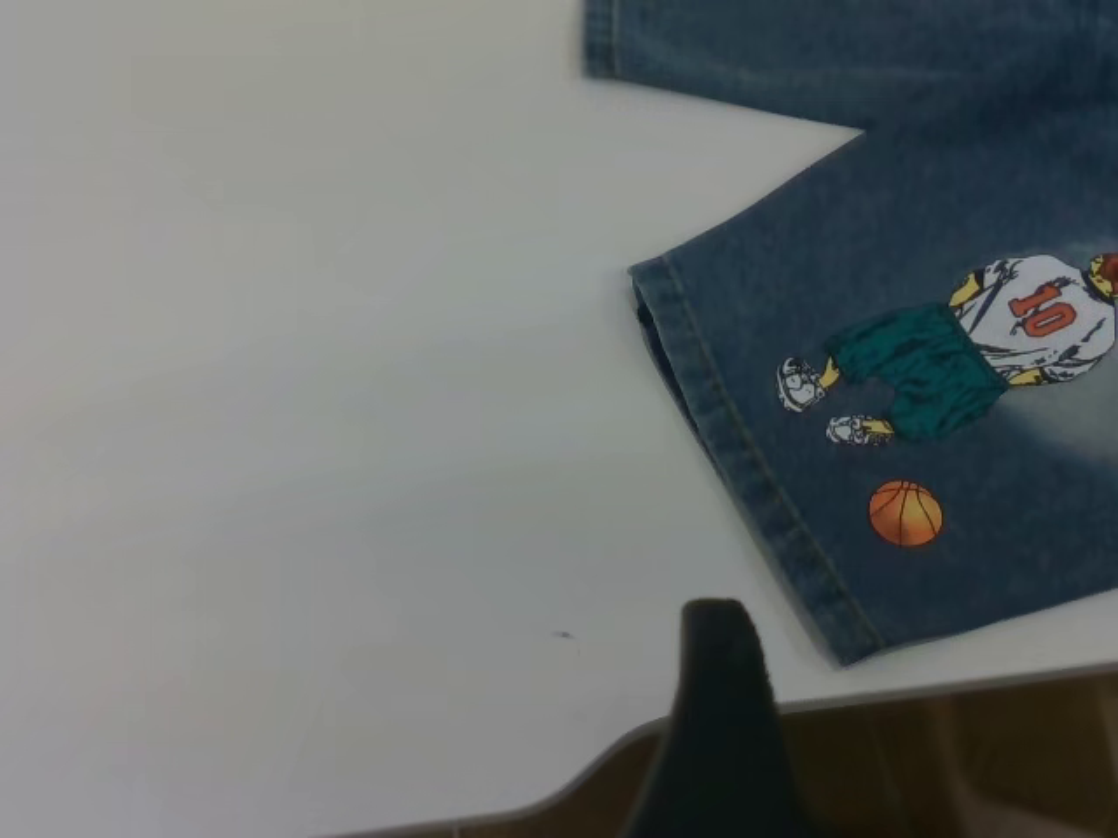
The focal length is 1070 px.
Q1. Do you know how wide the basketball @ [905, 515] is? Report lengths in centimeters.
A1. Around 2.6 centimeters.

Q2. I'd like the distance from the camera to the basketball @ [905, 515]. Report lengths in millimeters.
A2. Around 393 millimeters.

